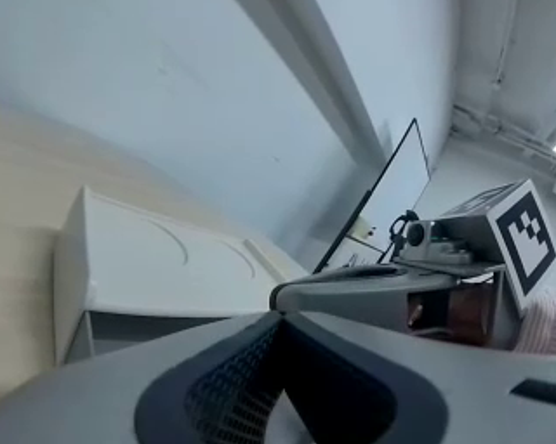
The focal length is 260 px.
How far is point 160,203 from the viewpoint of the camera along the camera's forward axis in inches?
21.60

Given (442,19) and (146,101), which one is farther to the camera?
(442,19)

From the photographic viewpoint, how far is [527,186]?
0.434 feet

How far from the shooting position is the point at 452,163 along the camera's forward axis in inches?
128.01

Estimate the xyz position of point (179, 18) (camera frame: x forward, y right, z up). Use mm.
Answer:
(557, -275, 544)

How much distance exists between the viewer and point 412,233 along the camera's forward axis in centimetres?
20.5

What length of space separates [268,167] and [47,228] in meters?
1.002

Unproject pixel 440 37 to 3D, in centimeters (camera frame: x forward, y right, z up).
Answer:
(143.2, 120.8, 131.7)

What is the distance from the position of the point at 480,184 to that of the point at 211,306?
13.247ft

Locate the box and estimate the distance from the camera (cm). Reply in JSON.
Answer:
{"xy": [158, 271], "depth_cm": 20.5}

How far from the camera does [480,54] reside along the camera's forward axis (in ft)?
5.945

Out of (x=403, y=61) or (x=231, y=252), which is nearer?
(x=231, y=252)

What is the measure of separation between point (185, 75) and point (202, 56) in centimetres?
8.0

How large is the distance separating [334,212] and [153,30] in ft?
5.710

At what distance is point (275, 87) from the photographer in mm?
936

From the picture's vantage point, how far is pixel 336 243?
1511mm

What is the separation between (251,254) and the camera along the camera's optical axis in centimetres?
35.4

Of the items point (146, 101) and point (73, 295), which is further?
point (146, 101)
